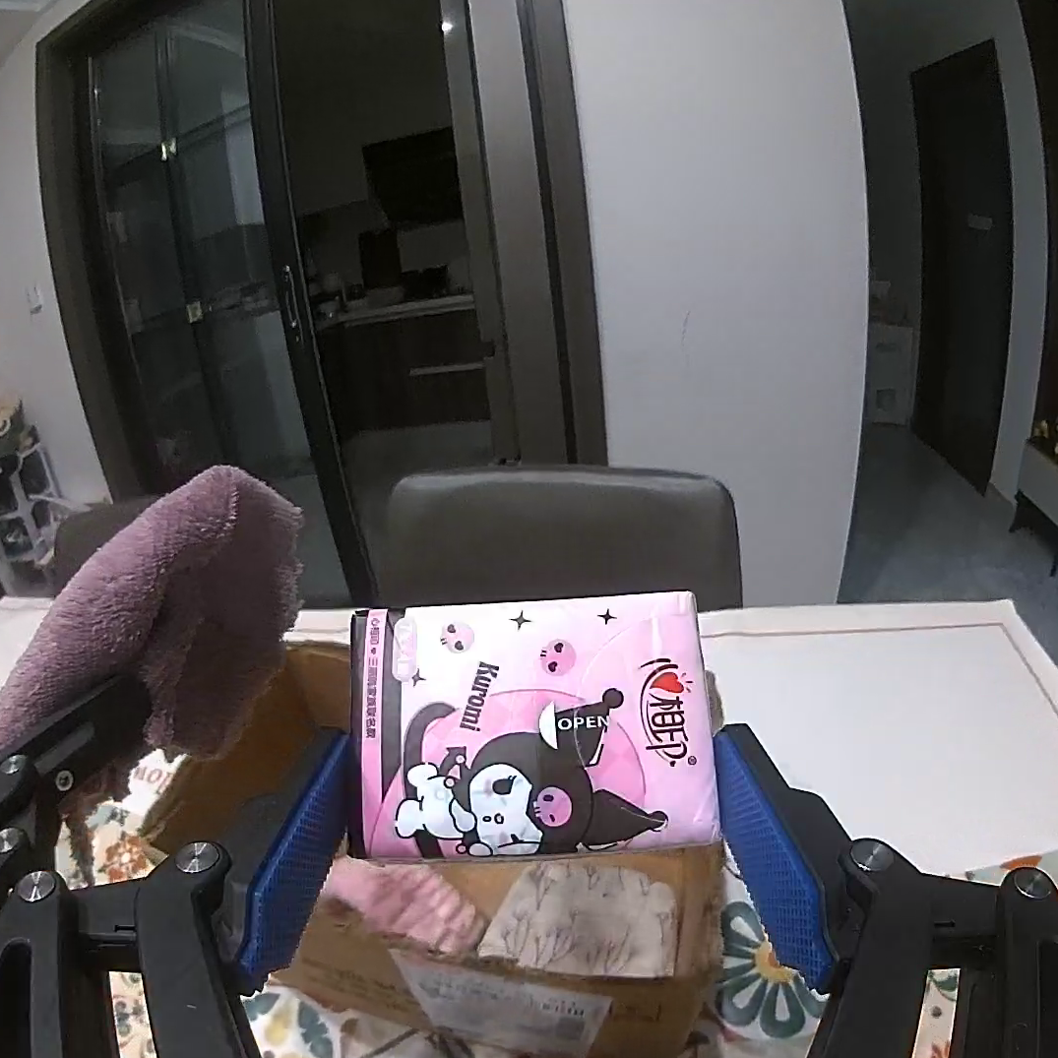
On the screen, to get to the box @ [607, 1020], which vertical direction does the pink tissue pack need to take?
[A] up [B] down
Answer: [B] down
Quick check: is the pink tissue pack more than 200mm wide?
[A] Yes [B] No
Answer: [B] No
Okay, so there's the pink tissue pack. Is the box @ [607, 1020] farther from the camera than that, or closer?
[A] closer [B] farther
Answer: [B] farther
